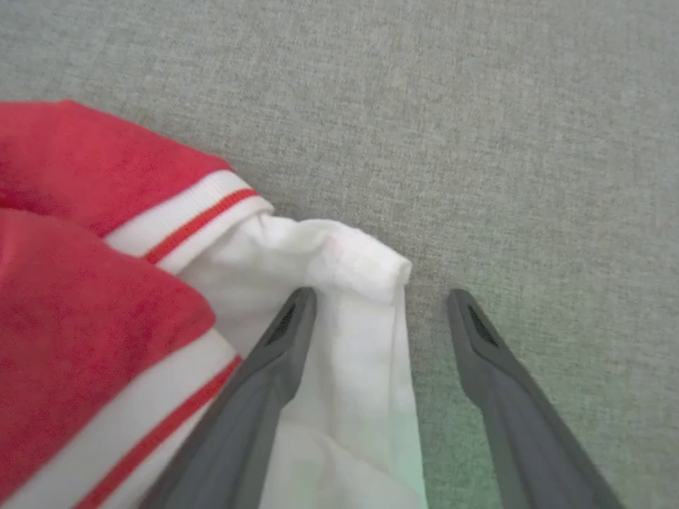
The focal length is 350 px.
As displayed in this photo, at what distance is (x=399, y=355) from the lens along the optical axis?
99 mm

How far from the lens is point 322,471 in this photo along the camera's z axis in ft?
0.294

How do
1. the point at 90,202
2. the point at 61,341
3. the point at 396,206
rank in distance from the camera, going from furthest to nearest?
the point at 396,206, the point at 90,202, the point at 61,341

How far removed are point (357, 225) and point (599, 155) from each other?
9.3 centimetres

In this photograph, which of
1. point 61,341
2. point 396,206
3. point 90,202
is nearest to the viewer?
point 61,341

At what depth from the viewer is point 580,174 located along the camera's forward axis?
114 mm

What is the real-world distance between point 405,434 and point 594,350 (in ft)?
0.217

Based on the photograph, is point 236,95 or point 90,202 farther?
point 236,95

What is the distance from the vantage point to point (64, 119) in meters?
0.094

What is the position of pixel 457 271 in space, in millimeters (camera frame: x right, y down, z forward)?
(37, 6, 107)

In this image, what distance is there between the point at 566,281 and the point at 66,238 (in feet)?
0.434

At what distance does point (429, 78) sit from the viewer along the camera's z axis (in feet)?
0.400

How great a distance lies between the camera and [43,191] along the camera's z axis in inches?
3.43

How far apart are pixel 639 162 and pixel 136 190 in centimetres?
16.3

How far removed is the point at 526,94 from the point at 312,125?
0.079 meters

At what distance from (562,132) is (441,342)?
0.088 meters

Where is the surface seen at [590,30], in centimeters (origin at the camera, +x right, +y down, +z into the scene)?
(10.2, -9.2, 12.9)

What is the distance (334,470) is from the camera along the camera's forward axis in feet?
0.296

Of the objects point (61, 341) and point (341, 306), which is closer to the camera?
point (61, 341)

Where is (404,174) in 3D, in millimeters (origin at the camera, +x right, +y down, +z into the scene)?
(21, -26, 114)

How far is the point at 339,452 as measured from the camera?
0.093 metres

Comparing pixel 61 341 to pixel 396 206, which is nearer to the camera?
pixel 61 341

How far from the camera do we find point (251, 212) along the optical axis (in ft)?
0.309
